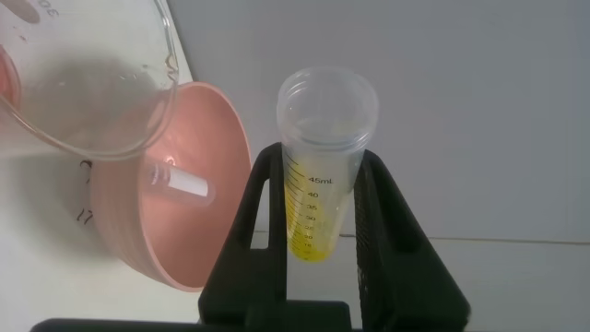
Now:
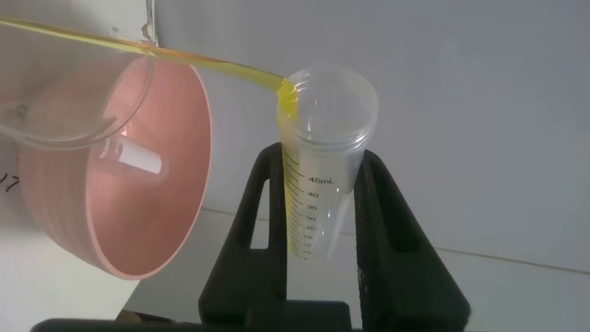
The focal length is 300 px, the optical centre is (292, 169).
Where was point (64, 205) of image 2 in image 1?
[126, 225]
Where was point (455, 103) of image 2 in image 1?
[489, 80]
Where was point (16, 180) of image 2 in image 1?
[90, 214]
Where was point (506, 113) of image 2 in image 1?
[551, 79]
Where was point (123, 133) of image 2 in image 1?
[172, 163]
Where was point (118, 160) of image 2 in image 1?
[168, 186]
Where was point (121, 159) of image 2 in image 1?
[170, 184]
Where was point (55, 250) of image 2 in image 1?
[128, 273]
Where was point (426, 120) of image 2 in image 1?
[460, 103]
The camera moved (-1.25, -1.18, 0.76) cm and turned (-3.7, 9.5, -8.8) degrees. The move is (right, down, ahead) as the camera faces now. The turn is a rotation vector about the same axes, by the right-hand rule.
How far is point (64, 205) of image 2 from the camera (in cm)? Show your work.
Same point in image 1: (126, 225)
Lens distortion: small
Without the rotation = (126, 225) rotated by (3.7, -9.5, 8.8) degrees = (49, 178)
Parallax in y = 178 - 205 = -27 px
Pixels from centre = 178 - 169 = 9 px
Depth = (focal length × move down - pixels from centre × move ahead) / parallax = (300 × (-1.18) - 9 × 0.76) / (-27) = (-354 - 6.84) / (-27) = -360.84 / (-27) = 13.4 cm
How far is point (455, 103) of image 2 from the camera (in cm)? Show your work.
Same point in image 1: (489, 80)
Lens distortion: small
Without the rotation = (489, 80) rotated by (3.7, -9.5, 8.8) degrees = (438, 93)
Parallax in x = 438 - 455 = -17 px
Pixels from centre = 438 - 292 = 146 px
Depth = (focal length × move right - pixels from centre × move ahead) / parallax = (300 × (-1.25) - 146 × 0.76) / (-17) = (-375 - 110.96) / (-17) = -485.96 / (-17) = 28.6 cm
